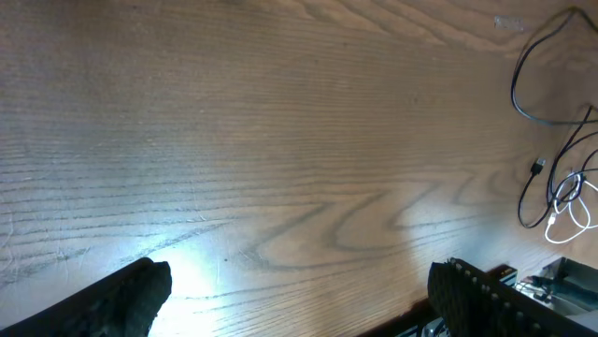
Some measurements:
Input: If I'm looking through this camera, how far away is the spot at (124, 195)?
Output: 225 millimeters.
Input: From the camera, how far is the spot at (454, 13)?
Output: 370 millimeters.
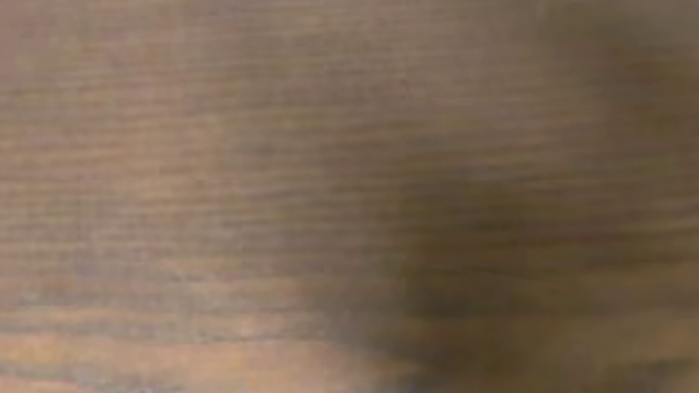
Input: If I'm looking through this camera, how far away is the spot at (276, 235)?
Output: 272 millimeters.
Input: From the camera, how far is the spot at (214, 206)?
Output: 277 millimeters.
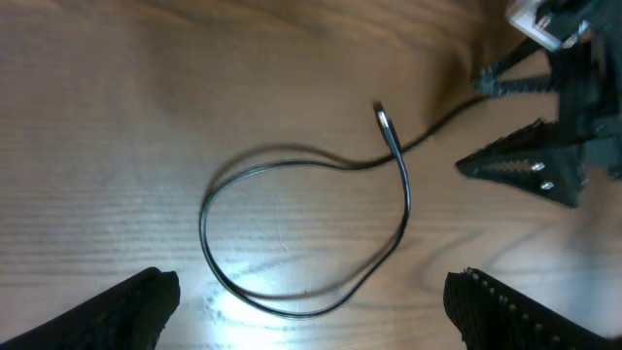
Input: If I'm looking through this camera, how far away is the spot at (525, 281)?
Output: 383 millimeters.
Input: From the camera, how far is the spot at (456, 175)?
Output: 318 millimeters.
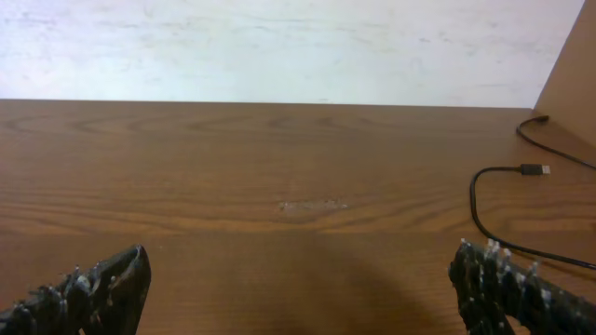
Input: If I'm looking through this camera, how far away is the spot at (460, 169)?
Output: 440 millimeters.
Input: From the camera, how far is the spot at (136, 99)?
Output: 590 millimeters.
